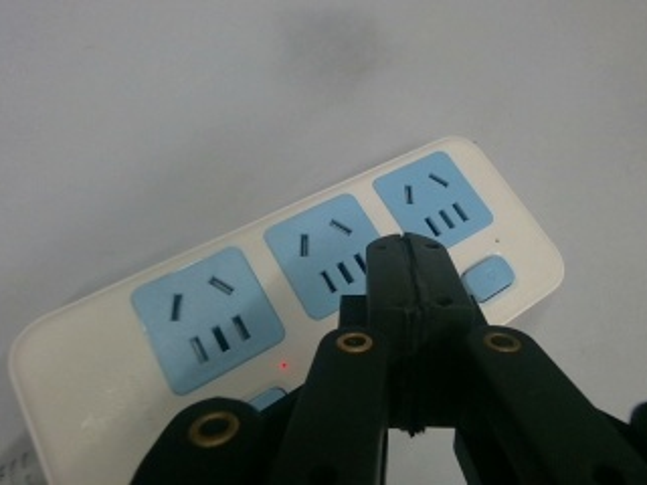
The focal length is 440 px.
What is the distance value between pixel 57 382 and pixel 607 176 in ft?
0.783

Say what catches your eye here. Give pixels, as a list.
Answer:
- strip (338,294)

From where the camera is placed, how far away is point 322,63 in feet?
0.711

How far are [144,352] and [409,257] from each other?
3.17 inches

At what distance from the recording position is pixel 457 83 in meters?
0.221

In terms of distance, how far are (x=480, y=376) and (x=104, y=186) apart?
164 mm

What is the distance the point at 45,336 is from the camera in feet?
0.412

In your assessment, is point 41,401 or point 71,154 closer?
point 41,401

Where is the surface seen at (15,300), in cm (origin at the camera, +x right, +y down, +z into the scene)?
(-10.5, 2.0, 16.0)

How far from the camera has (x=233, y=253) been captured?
0.459 feet

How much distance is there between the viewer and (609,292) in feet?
0.595

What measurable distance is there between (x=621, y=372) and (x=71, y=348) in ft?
0.642

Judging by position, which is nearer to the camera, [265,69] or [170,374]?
[170,374]

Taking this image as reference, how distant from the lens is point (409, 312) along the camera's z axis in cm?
7.7

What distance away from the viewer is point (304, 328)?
13.3 cm

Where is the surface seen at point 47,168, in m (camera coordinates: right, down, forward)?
(-0.107, -0.029, 0.180)

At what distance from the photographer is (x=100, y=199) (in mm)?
177
